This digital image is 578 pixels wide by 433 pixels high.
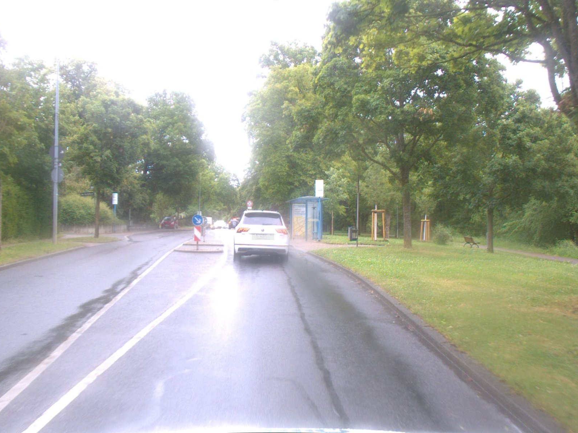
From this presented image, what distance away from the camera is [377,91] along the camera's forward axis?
22900 millimetres

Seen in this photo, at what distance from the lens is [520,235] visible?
1922 inches

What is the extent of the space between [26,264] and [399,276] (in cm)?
990

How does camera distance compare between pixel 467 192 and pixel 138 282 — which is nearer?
pixel 138 282

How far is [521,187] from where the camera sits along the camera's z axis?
100 ft

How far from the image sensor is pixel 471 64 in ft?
37.6

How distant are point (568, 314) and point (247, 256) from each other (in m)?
11.2

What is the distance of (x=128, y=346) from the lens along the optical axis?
6.45 metres

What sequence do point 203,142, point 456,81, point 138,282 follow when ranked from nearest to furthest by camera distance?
point 138,282 < point 456,81 < point 203,142

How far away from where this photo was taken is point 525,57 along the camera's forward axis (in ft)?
32.4

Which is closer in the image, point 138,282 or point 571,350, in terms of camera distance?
point 571,350

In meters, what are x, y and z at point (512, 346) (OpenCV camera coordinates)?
(2.48, 1.38, 6.58)

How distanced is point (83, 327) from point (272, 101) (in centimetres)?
4200

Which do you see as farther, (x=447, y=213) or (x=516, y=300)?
(x=447, y=213)

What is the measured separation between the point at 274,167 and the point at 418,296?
1468 inches

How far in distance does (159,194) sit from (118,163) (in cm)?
4642

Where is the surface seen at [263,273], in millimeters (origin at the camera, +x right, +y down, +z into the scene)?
(-676, 1436, 15496)

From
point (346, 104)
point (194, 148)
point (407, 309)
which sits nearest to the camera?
point (407, 309)

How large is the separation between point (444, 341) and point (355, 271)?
8513mm

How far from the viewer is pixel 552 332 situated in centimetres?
739

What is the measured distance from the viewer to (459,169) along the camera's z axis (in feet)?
104

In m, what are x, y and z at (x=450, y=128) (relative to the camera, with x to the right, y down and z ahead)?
(6.30, -3.30, 23.00)

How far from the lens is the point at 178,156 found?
231ft
